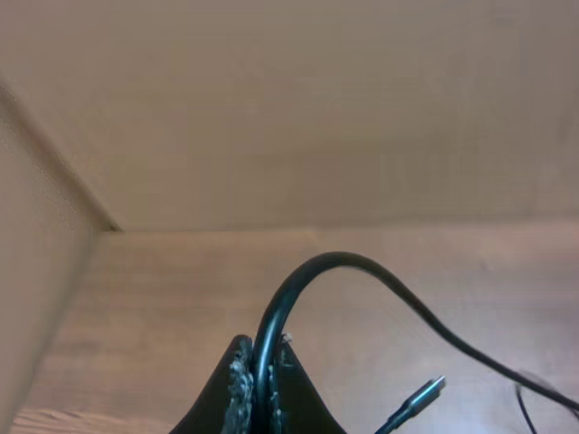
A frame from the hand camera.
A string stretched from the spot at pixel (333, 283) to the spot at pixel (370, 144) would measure 25.1 centimetres.
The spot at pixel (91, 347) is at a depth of 70.6 centimetres.
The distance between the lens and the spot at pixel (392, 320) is 64.1 centimetres.
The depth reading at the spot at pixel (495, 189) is 66.2 centimetres.
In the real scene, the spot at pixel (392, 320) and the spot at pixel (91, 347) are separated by 54.6 centimetres, point to point.
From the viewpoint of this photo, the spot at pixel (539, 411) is 52.8 centimetres away.
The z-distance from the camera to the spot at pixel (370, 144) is 61.9 centimetres.
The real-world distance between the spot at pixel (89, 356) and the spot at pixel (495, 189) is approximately 76.6 centimetres.
